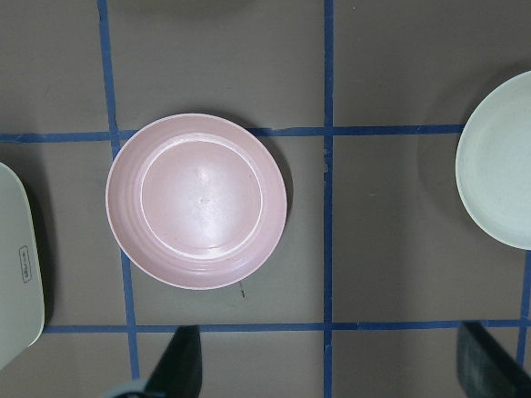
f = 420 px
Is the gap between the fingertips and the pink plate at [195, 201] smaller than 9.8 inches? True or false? false
